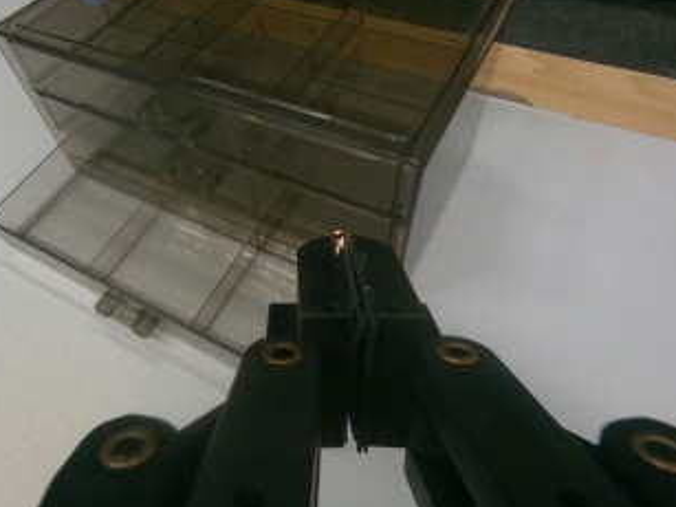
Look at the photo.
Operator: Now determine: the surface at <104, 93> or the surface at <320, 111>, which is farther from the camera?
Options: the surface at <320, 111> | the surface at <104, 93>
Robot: the surface at <104, 93>
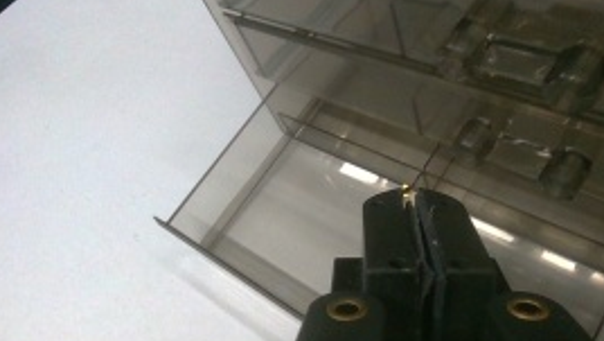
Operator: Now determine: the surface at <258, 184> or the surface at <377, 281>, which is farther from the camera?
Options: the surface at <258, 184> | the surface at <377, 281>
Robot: the surface at <258, 184>
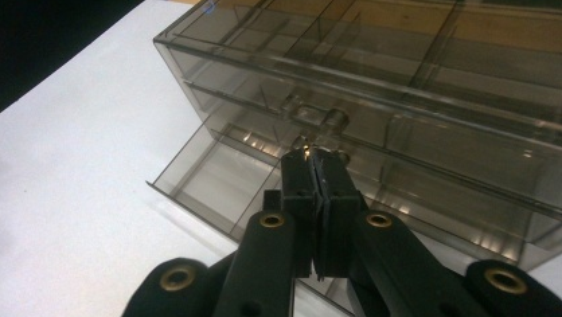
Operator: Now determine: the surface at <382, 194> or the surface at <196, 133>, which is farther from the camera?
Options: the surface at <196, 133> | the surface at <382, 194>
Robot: the surface at <196, 133>
